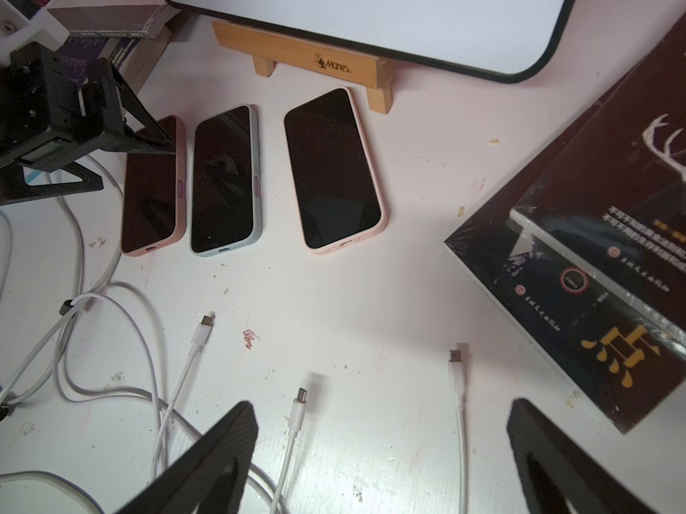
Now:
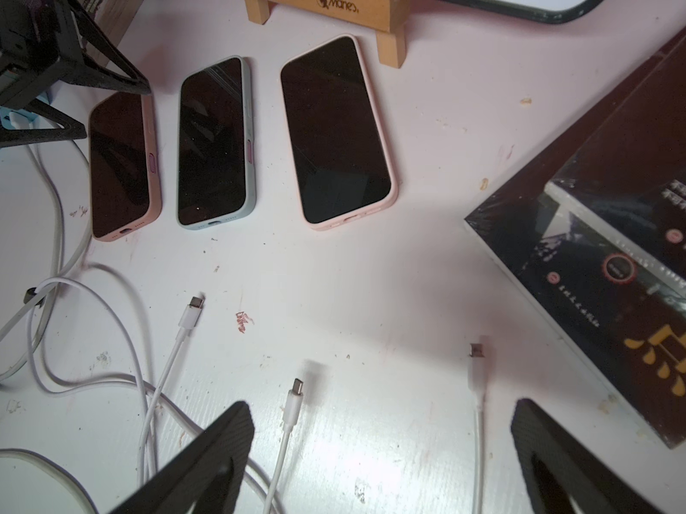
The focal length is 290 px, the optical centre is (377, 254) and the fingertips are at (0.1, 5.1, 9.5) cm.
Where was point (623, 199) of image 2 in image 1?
[573, 222]
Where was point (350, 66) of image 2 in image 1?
[344, 112]
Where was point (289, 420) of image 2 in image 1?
[294, 427]
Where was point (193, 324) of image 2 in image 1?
[204, 340]
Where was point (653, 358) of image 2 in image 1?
[605, 356]
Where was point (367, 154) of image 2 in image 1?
[360, 187]
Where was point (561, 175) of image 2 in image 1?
[522, 204]
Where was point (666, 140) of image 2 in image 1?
[604, 174]
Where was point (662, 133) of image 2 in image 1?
[600, 168]
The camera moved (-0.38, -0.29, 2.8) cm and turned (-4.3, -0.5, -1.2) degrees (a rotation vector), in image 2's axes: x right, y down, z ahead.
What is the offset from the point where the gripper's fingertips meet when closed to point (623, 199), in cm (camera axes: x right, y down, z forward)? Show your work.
In image 1: (573, 222)
Lens distortion: small
With the camera's turn undone = (573, 222) rotated by (4.3, 0.5, 1.2) degrees = (580, 204)
Parallax in x = 580 − 623 = -43 px
Pixels from centre = 580 − 377 = 203 px
Depth = (focal length × move right − pixels from centre × move ahead) / parallax = (290 × (-0.38) − 203 × 2.8) / (-43) = (-110.2 − 568.4) / (-43) = -678.6 / (-43) = 15.8 cm
Right of the camera ≈ 13.4 cm
Down from the camera ≈ -2.8 cm
Offset = (right, down, depth) − fingertips = (13.4, -2.8, 15.8) − (0.1, 5.1, 9.5) = (13.3, -7.9, 6.3) cm
Between the fingers? no
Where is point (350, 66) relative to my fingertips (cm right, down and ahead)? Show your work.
In image 1: (344, 112)
Lens distortion: small
With the camera's turn undone = (344, 112) rotated by (4.3, 0.5, 1.2) degrees = (349, 83)
Parallax in y = 83 − 66 = 17 px
Pixels from centre = 83 − 254 = -171 px
Depth = (focal length × move down − pixels from centre × move ahead) / parallax = (290 × (-0.29) − (-171) × 2.8) / 17 = (-84.1 − (-478.8)) / 17 = 394.7 / 17 = 23.2 cm
Right of the camera ≈ -2.2 cm
Down from the camera ≈ -14.1 cm
Offset = (right, down, depth) − fingertips = (-2.2, -14.1, 23.2) − (0.1, 5.1, 9.5) = (-2.3, -19.2, 13.7) cm
Between the fingers? no
